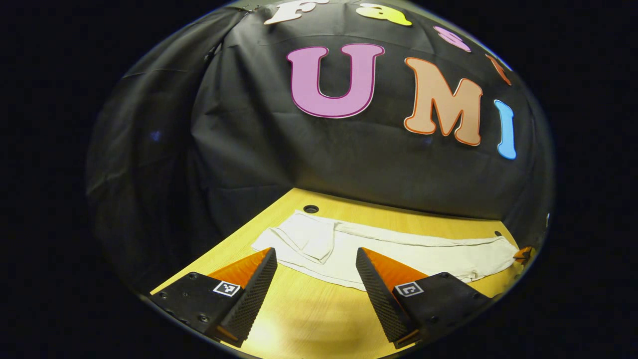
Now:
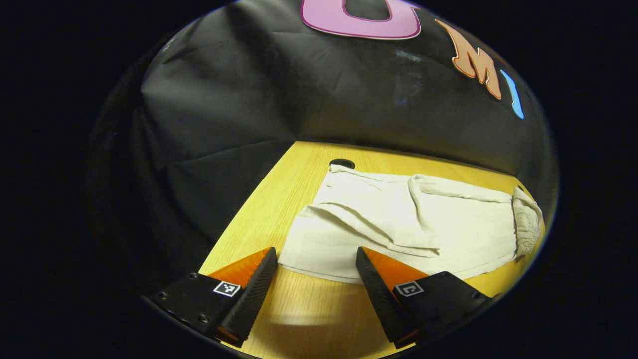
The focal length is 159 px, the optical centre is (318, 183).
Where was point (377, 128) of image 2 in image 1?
[341, 185]
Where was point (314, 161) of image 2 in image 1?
[297, 204]
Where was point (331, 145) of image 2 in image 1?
[315, 194]
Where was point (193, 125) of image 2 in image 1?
[229, 169]
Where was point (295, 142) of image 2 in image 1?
[292, 189]
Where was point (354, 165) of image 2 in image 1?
[317, 210]
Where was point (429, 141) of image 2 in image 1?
[383, 195]
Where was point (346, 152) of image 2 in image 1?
[320, 201]
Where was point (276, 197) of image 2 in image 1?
[265, 220]
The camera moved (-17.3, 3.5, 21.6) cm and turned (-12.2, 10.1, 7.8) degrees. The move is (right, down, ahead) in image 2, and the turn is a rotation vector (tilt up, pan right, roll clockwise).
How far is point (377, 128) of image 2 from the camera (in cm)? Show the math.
Match in image 1: (341, 185)
Lens distortion: too large to triangulate
Estimated depth ≈ 35.6 cm
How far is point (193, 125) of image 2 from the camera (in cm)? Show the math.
Match in image 1: (229, 169)
Lens distortion: too large to triangulate
Estimated depth ≈ 27.9 cm
